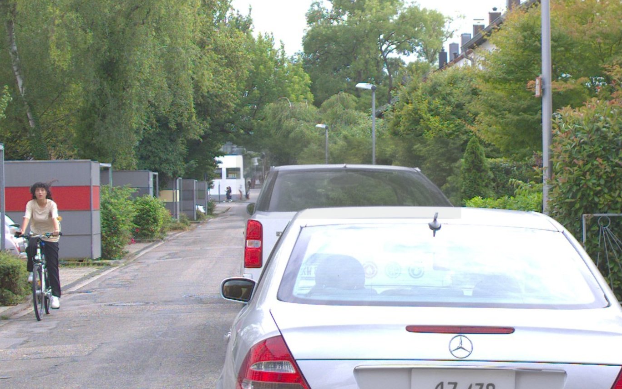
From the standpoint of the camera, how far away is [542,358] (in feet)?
17.9

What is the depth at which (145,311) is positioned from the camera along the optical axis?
20317 mm

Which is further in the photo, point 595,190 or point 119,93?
point 119,93

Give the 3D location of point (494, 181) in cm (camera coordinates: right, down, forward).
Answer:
(288, -20, 2446)

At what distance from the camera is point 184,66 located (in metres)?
51.6

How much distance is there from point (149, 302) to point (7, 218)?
24.0ft

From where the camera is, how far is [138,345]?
15.6 meters

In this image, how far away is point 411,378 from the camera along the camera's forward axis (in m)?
5.46

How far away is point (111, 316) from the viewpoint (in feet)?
64.2

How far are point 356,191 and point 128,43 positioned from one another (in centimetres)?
3689

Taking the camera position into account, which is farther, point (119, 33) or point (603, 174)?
point (119, 33)

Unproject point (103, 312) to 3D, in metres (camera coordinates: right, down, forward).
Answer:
(-2.73, 1.54, 20.57)

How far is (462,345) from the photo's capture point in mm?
5500

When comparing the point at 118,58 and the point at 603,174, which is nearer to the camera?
the point at 603,174

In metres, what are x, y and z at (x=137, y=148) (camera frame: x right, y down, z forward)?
(-6.08, -1.58, 54.59)

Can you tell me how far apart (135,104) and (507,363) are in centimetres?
4682

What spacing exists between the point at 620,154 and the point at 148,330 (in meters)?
5.55

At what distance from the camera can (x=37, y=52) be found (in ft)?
164

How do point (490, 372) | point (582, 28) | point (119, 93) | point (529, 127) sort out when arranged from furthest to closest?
point (119, 93) > point (529, 127) > point (582, 28) > point (490, 372)

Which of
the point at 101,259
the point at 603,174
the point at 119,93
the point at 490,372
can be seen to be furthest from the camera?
the point at 119,93

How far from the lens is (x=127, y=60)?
50.4 m

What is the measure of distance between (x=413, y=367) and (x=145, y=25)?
150 ft

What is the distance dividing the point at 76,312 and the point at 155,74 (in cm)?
2847
